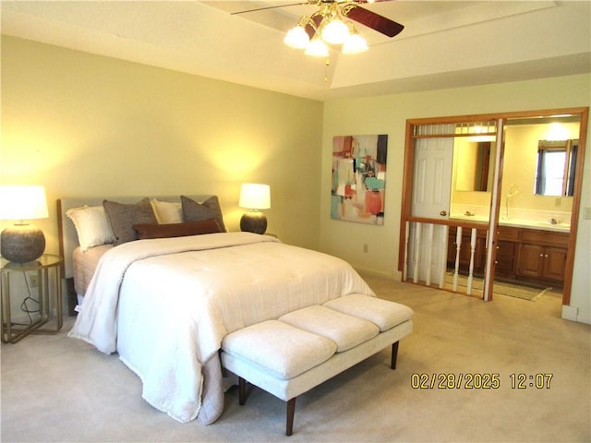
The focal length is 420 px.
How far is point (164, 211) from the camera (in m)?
4.14
